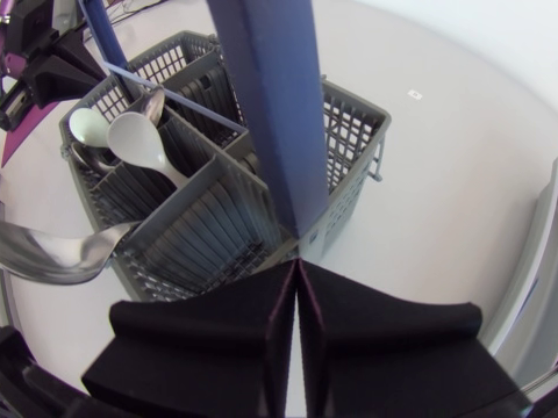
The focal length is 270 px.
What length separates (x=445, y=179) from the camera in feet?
0.773

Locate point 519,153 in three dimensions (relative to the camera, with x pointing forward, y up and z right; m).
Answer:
(0.240, 0.070, 0.321)

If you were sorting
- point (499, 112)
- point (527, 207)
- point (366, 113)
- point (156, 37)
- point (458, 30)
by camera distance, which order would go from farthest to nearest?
point (156, 37) > point (458, 30) > point (499, 112) > point (527, 207) > point (366, 113)

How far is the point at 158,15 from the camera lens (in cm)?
56.7

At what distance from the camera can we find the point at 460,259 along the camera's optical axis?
196 millimetres

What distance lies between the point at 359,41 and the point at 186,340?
47.7 cm

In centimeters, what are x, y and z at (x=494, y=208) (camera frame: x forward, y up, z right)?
(21.3, -0.3, 22.8)

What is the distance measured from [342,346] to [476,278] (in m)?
0.226

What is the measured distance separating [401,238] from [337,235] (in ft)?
0.193

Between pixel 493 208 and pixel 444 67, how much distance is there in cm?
26.5

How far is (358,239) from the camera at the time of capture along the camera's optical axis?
0.218 m

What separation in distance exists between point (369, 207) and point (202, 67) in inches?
7.76

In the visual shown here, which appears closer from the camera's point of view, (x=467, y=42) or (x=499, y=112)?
(x=499, y=112)

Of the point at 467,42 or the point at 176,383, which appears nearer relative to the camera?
the point at 176,383

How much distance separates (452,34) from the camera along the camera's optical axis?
371 mm

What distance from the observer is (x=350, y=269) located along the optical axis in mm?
208

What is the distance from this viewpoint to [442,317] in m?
0.040

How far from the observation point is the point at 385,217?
0.737 ft

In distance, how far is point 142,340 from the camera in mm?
41

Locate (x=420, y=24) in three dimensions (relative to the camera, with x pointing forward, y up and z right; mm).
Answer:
(410, 401, 301)

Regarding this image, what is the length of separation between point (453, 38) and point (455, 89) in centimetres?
22.0

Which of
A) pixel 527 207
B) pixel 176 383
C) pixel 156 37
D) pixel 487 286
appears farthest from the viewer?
pixel 156 37

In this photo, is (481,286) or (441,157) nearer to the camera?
(481,286)
